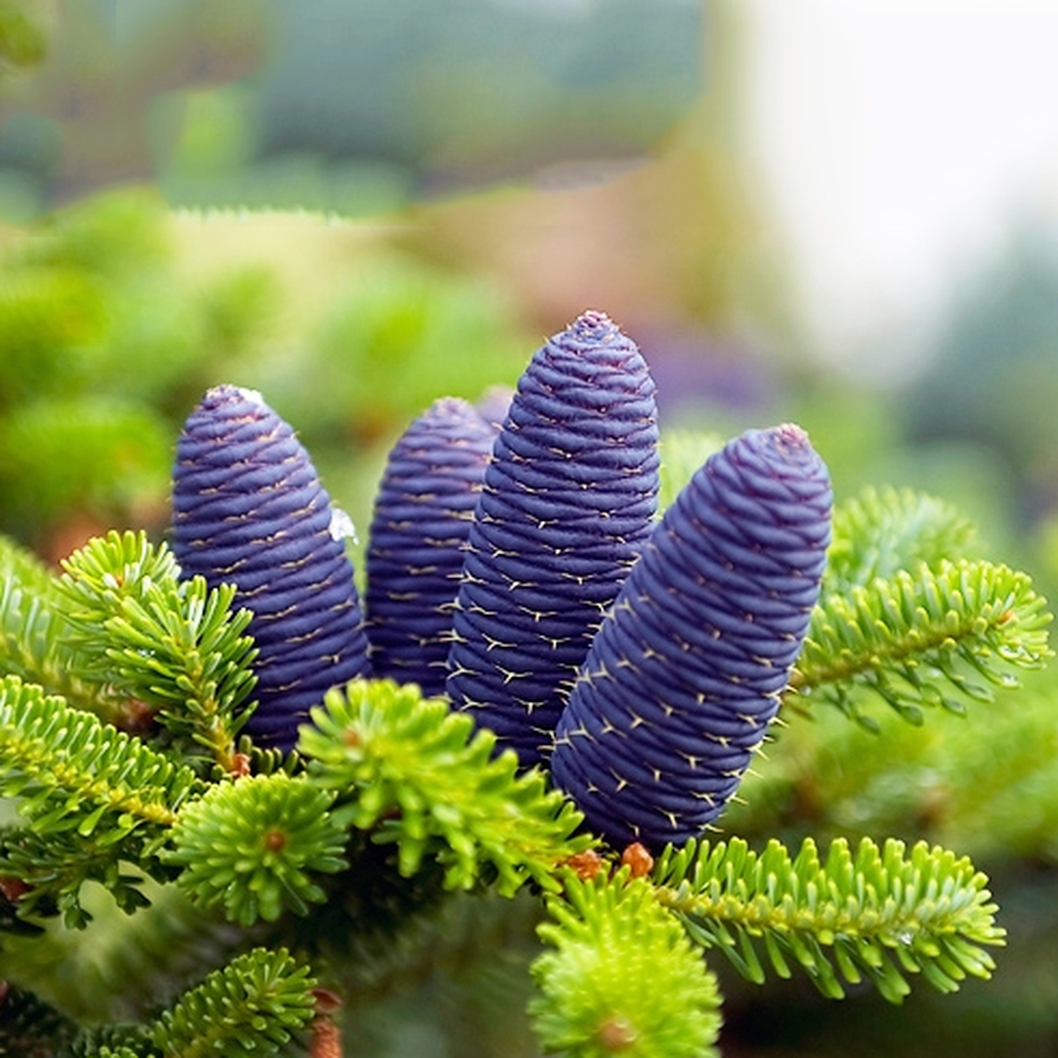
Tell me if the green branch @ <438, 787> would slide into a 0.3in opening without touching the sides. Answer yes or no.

no

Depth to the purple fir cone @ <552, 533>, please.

10.5in

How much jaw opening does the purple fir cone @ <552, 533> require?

0.9in

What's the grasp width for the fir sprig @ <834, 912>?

0.8in

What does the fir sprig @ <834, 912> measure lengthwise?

1.8in

